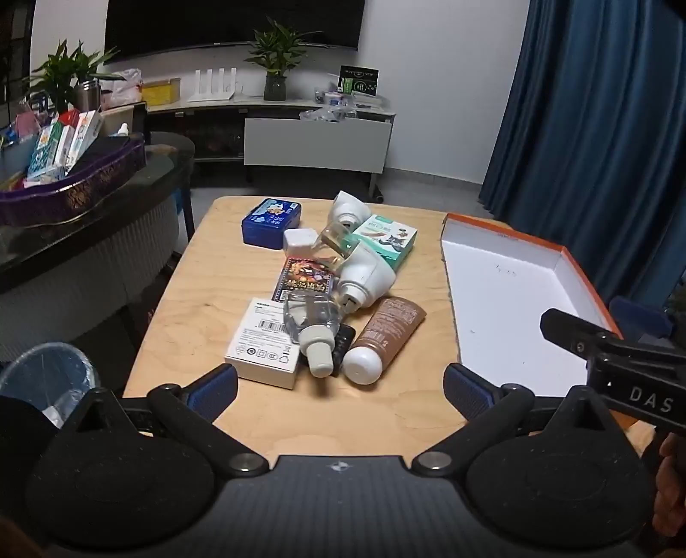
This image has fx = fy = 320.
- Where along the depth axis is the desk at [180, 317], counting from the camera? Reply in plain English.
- Looking through the camera, the desk is about 29.5 cm away.
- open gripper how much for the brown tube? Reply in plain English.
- The real width of the brown tube is roughly 3.7 cm.
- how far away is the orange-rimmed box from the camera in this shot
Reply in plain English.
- The z-distance from the camera to the orange-rimmed box is 37.5 cm.
